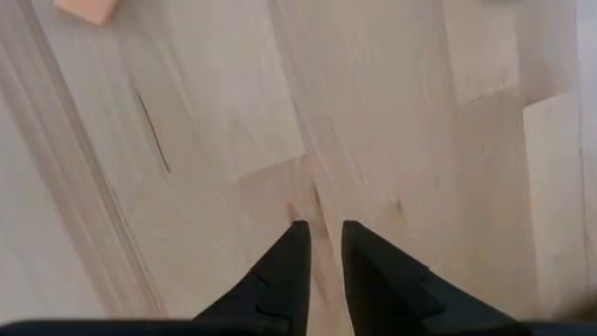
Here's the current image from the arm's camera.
The camera is separated from the point at (x=332, y=40) by 19.0 centimeters.
Measured from the camera, the point at (x=67, y=134) is 16.3 centimeters away.
The point at (x=336, y=267) has a depth from the camera of 21.7 centimeters.
